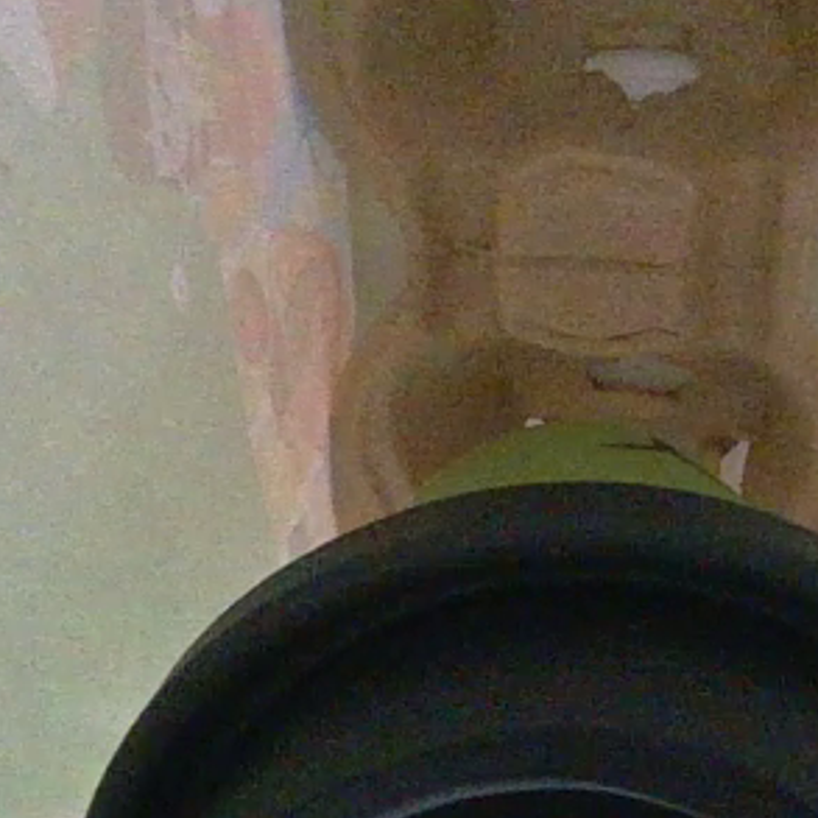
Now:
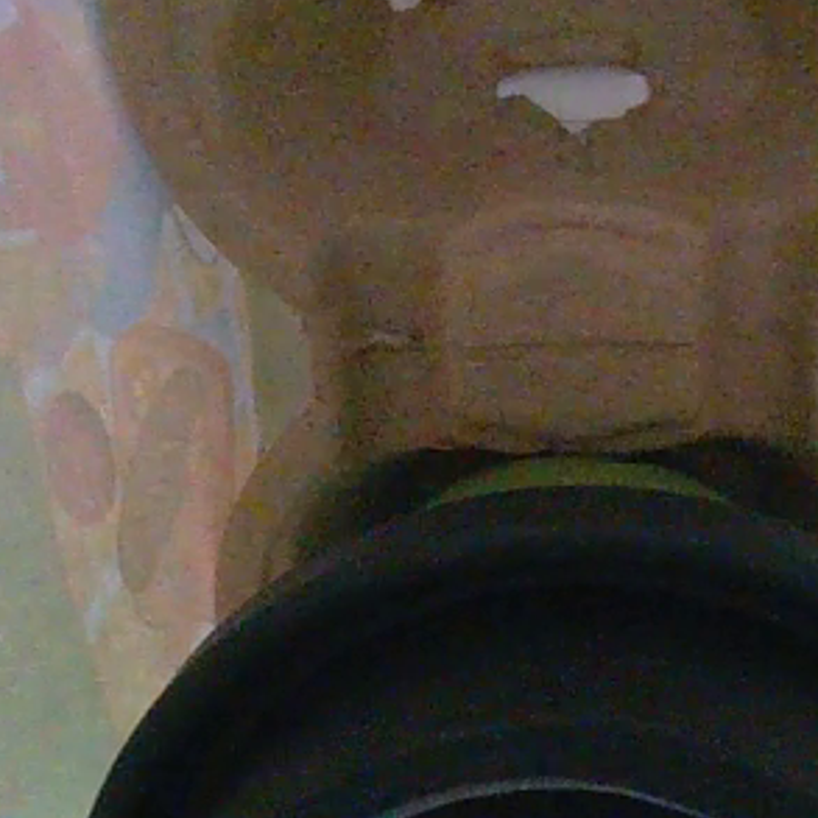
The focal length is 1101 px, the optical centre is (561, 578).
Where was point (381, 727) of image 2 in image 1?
on the gripper
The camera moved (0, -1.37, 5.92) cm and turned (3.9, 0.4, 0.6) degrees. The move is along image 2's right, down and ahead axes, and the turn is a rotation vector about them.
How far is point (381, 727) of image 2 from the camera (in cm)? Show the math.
Same point in image 1: it moves with the camera, so can't triangulate
Depth by eye ≈ 7.2 cm
